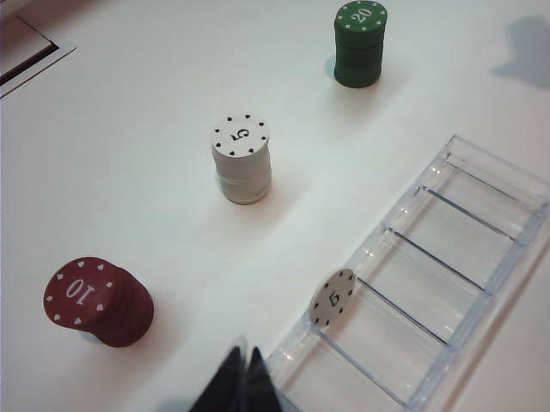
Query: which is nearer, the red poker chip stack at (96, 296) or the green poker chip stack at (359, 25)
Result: The red poker chip stack.
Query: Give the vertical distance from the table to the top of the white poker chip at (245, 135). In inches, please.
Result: Roughly 2.0 inches.
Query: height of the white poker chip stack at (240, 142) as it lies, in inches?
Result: Roughly 2.0 inches.
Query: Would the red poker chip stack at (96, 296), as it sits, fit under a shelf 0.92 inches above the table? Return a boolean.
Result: False
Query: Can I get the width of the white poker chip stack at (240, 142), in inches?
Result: Roughly 1.4 inches.
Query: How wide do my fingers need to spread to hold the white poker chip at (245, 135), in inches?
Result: Roughly 1.5 inches.
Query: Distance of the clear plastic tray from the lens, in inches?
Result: Roughly 9.7 inches.
